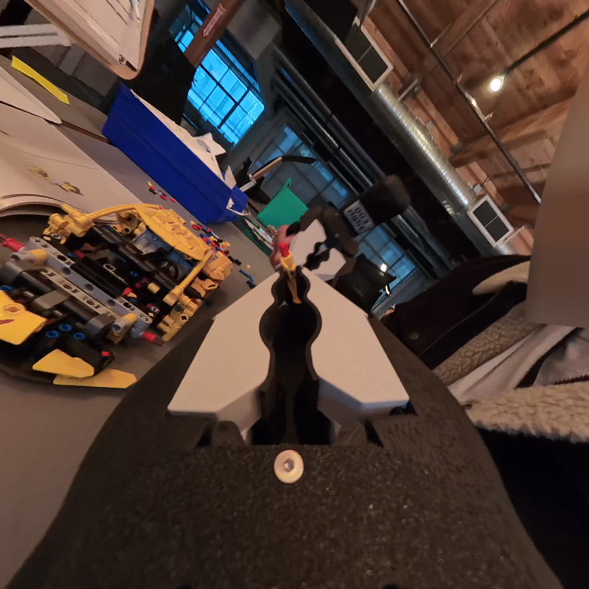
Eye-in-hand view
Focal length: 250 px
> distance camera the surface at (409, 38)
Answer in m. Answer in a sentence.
The camera is 3.07 m from the surface at (409, 38).
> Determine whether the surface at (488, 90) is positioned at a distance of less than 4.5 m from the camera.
yes
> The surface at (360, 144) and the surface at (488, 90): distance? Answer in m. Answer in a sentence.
It's about 2.41 m.
